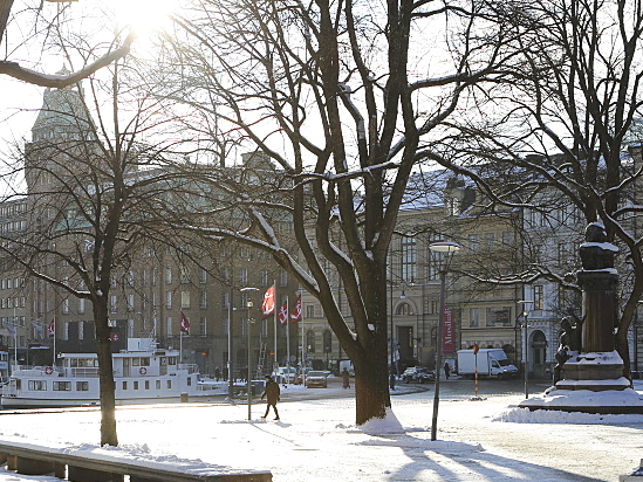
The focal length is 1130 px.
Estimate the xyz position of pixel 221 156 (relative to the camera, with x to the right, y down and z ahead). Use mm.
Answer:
(-2030, -1726, 23033)

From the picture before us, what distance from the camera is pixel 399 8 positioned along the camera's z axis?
23801mm

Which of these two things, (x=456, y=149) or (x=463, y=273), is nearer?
(x=456, y=149)

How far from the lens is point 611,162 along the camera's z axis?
33.2 metres

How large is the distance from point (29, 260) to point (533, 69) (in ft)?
32.7

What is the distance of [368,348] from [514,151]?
5855 mm

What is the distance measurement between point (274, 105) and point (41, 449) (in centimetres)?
1014

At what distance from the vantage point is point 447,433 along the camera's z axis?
24823 mm

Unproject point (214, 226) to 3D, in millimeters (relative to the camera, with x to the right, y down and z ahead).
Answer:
(-2470, -337, 26118)

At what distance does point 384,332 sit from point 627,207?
1217cm

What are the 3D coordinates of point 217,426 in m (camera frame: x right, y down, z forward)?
(-2.80, 4.98, 30.03)

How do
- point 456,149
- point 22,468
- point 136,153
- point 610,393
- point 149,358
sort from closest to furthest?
point 22,468
point 136,153
point 456,149
point 610,393
point 149,358

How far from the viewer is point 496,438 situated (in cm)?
2351

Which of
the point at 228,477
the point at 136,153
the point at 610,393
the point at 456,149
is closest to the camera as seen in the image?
the point at 228,477

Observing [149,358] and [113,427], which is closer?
[113,427]

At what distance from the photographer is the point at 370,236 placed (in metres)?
23.7

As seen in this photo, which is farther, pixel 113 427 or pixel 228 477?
pixel 113 427

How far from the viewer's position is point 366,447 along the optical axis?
20.0m

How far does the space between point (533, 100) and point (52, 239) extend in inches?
440

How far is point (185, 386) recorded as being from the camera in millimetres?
68510

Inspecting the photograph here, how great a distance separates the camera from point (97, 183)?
19.6m

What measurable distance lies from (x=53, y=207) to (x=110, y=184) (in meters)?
4.94

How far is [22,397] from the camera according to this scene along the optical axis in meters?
67.7
